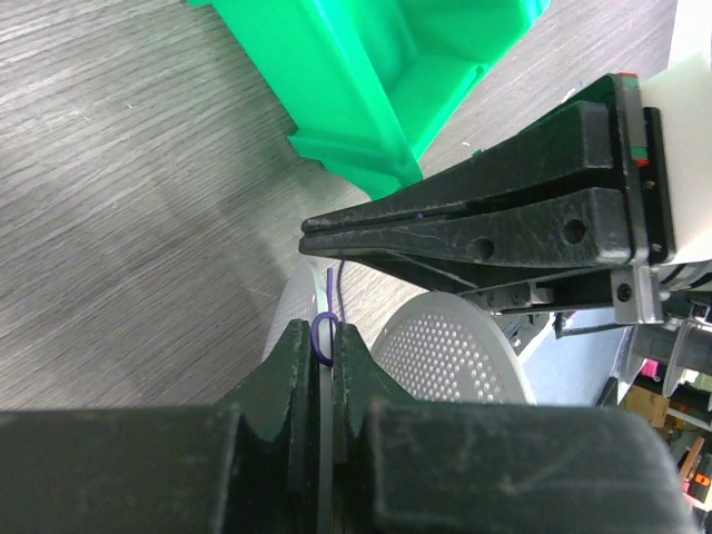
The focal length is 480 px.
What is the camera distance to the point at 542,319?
1.893ft

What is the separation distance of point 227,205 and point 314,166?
0.195 feet

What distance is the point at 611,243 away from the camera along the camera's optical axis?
0.145 metres

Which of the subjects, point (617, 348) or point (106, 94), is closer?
point (106, 94)

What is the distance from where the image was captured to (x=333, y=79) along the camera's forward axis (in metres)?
0.189

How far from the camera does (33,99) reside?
0.557 ft

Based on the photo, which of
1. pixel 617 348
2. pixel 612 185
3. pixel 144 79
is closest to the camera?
pixel 612 185

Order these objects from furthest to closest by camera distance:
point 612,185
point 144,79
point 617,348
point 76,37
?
point 617,348, point 144,79, point 76,37, point 612,185

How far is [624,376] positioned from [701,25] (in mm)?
601

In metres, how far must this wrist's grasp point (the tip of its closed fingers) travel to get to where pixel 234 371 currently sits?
0.146

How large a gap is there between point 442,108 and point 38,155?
0.674ft

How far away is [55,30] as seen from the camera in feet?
0.553

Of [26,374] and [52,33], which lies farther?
[26,374]

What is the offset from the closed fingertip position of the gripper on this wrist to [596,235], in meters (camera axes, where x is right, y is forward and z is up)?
(0.082, -0.004, 0.028)

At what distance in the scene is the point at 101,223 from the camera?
0.199m

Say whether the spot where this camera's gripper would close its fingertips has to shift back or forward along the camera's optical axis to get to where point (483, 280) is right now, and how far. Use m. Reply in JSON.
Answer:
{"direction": "forward", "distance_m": 0.057}

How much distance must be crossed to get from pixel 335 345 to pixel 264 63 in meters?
0.155

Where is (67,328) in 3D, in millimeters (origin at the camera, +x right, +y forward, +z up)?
(-126, 201, -27)

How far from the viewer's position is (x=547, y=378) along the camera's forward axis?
0.671 metres

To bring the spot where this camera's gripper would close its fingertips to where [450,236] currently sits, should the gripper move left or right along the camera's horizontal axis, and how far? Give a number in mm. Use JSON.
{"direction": "right", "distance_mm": 46}

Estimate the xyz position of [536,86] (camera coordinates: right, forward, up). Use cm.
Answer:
(15.8, 43.0, 15.8)

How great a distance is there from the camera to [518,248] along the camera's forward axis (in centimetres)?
16.3

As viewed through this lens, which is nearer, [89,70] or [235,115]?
[89,70]

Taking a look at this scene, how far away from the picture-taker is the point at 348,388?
0.291ft

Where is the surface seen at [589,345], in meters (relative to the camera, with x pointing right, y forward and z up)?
(0.360, 0.764, -0.122)

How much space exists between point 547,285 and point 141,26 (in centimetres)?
19.6

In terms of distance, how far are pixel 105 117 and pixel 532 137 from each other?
6.43 inches
